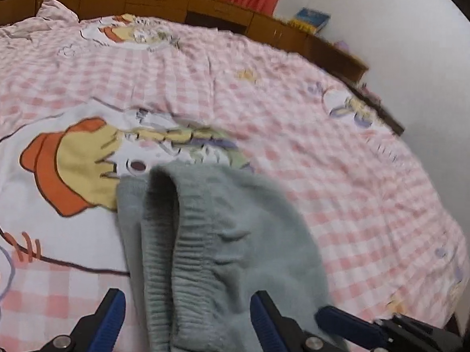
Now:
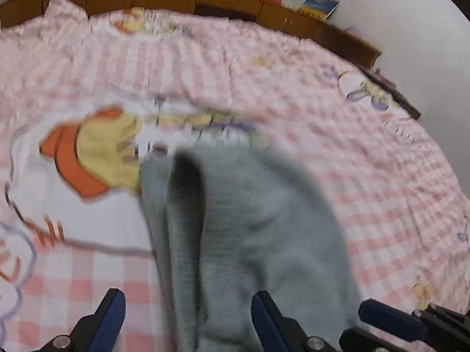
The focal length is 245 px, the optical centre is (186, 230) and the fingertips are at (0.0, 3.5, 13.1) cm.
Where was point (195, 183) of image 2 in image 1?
[170, 201]
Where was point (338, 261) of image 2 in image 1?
[312, 279]
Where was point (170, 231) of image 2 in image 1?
[143, 249]
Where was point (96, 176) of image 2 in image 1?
[74, 192]
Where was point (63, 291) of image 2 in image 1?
[41, 308]
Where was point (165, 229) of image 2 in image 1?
[139, 248]
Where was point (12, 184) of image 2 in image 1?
out of view
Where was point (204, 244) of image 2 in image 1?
[176, 259]
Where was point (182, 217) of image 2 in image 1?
[156, 235]
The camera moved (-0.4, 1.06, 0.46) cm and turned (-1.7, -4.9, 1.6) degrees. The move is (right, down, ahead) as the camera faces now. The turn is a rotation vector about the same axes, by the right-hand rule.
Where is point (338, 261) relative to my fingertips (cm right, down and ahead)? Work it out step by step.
In image 1: (312, 279)
Lens distortion: too large to triangulate
Depth by eye ≈ 16.0 cm
Right of the camera ≈ 11.6 cm
Down from the camera ≈ 2.4 cm
Offset = (right, down, depth) − fingertips = (11.6, 2.4, 16.0) − (0.0, 3.5, 13.1) = (11.6, -1.1, 2.9) cm
If I closed now, would that point be between the fingertips? no
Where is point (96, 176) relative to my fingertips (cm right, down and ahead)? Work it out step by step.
In image 1: (74, 192)
Lens distortion: too large to triangulate
Depth by eye ≈ 21.1 cm
Right of the camera ≈ -8.3 cm
Down from the camera ≈ -5.1 cm
Offset = (right, down, depth) − fingertips = (-8.3, -5.1, 21.1) − (0.0, 3.5, 13.1) = (-8.3, -8.6, 8.0) cm
If I closed now, would that point be between the fingertips? no
